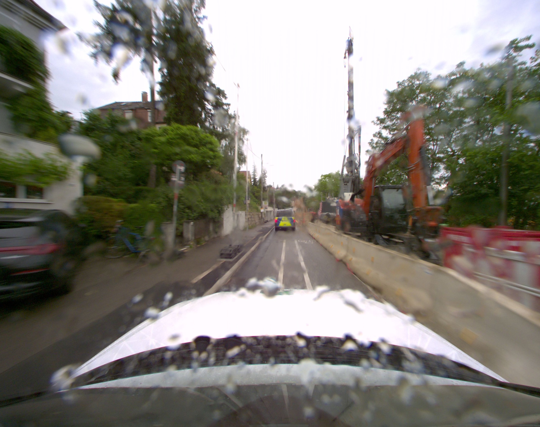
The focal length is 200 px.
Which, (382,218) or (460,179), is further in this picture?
(460,179)

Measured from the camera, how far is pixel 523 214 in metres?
12.3

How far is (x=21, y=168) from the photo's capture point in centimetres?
548

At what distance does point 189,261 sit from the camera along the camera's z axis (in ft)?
19.5

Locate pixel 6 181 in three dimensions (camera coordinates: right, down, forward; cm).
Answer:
(-759, -85, 574)

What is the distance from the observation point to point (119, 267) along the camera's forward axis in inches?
203

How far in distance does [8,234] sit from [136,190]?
348 inches

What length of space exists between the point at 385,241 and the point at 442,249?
12.3ft

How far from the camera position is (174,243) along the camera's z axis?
6.41 meters

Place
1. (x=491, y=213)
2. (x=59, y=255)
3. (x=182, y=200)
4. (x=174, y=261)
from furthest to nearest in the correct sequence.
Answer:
(x=491, y=213), (x=182, y=200), (x=174, y=261), (x=59, y=255)

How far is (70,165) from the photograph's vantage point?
6721 mm

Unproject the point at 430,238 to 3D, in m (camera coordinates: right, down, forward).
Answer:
(3.61, 0.59, 4.67)

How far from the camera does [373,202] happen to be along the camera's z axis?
909cm

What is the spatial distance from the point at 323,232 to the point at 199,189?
655cm

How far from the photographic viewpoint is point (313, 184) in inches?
1931

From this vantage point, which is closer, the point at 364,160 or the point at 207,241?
the point at 364,160

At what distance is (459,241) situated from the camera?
3391 millimetres

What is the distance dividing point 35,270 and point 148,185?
10.3 metres

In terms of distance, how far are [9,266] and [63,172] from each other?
5.77 metres

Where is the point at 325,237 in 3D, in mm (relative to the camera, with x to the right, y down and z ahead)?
(2484, 1226, 9761)

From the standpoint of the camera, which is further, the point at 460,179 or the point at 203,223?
the point at 460,179

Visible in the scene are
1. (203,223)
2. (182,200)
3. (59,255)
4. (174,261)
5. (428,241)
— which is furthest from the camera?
(203,223)

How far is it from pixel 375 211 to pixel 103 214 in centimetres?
976
